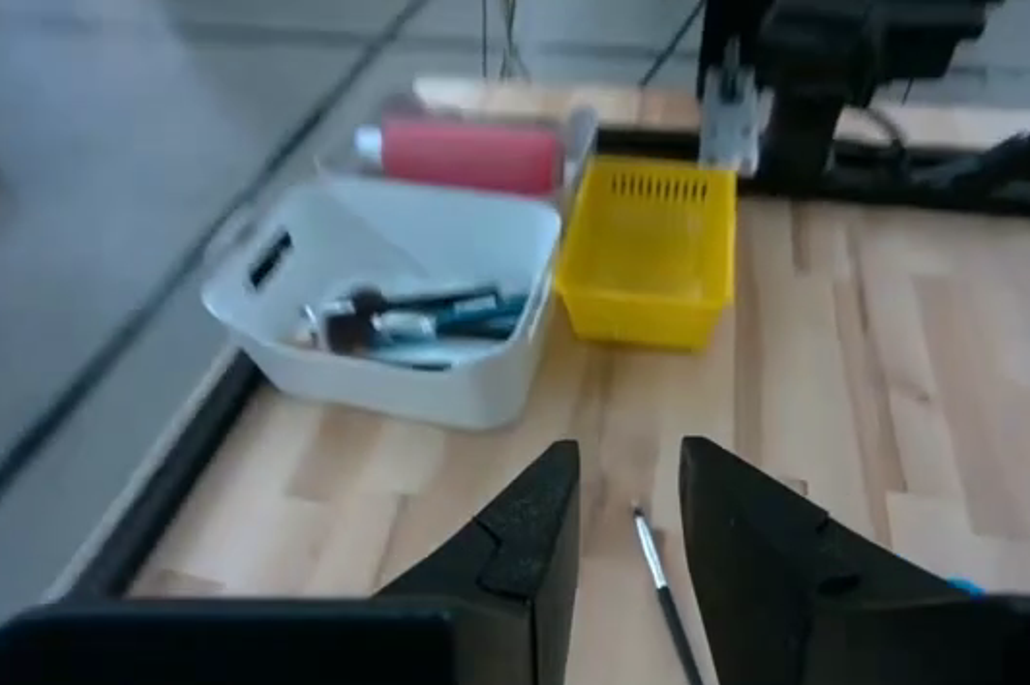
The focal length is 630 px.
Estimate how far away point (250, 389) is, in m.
0.43
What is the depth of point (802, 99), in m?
0.49
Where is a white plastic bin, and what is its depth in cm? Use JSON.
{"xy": [405, 238], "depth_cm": 47.1}
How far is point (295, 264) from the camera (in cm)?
44.6
